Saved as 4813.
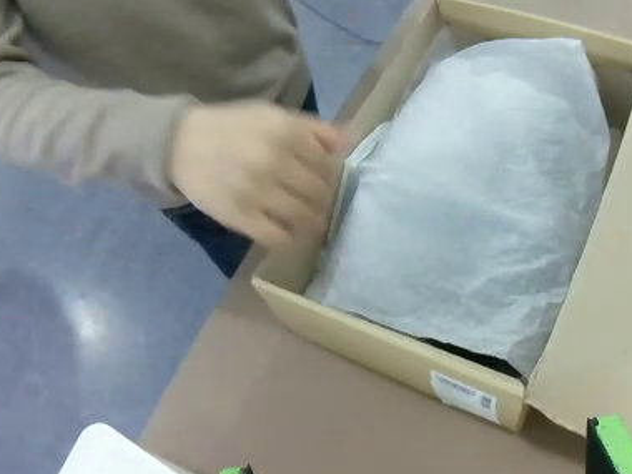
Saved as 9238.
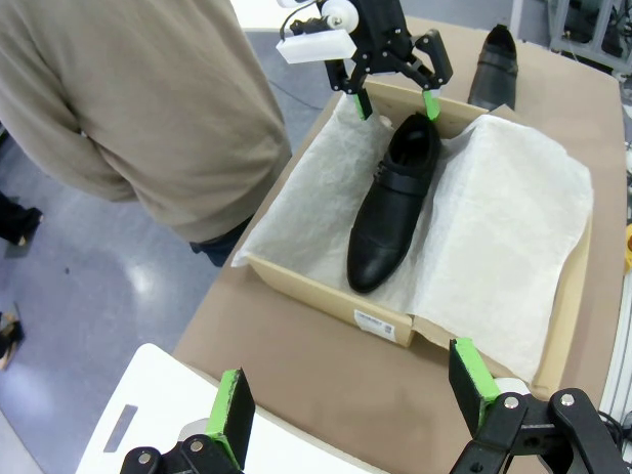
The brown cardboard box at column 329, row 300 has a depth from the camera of 0.42 metres.
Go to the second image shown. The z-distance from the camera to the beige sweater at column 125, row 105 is 0.45 metres.
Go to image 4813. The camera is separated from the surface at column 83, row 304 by 1.88 metres.
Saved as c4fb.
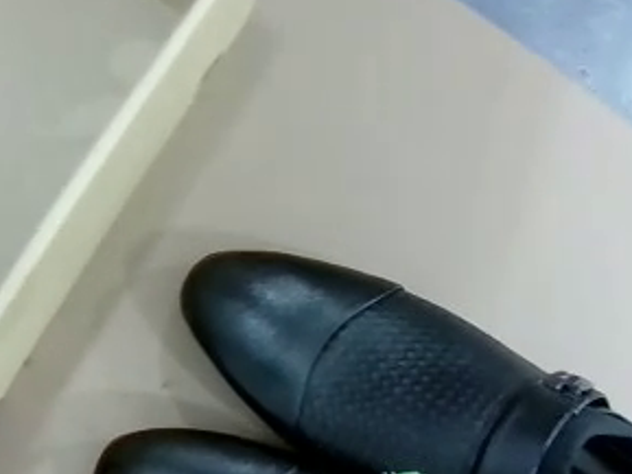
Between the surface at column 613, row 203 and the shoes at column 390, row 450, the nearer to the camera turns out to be the shoes at column 390, row 450.
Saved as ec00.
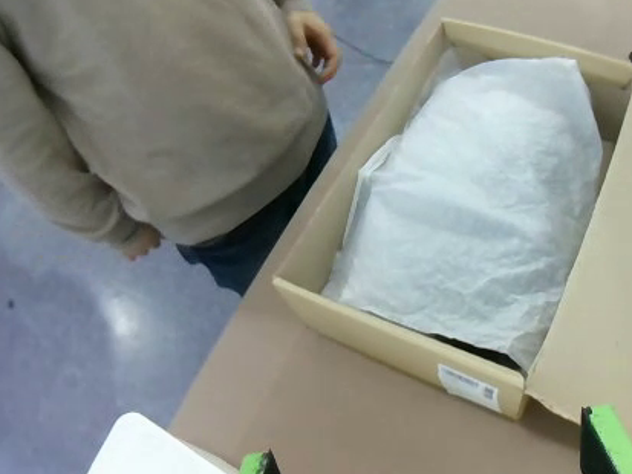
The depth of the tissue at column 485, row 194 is 0.45 metres.
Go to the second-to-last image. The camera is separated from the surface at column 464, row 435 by 0.30 metres.
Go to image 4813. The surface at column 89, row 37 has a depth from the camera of 0.56 metres.
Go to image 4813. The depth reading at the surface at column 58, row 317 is 1.88 metres.
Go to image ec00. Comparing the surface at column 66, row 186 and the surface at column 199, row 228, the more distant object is the surface at column 199, row 228.
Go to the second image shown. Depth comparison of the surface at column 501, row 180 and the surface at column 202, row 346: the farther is the surface at column 202, row 346.
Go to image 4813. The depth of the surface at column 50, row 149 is 0.44 metres.
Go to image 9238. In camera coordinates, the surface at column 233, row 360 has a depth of 0.50 metres.
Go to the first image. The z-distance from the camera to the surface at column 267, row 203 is 0.40 metres.
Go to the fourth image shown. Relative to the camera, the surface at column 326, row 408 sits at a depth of 0.50 metres.
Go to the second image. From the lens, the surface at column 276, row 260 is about 0.48 metres away.
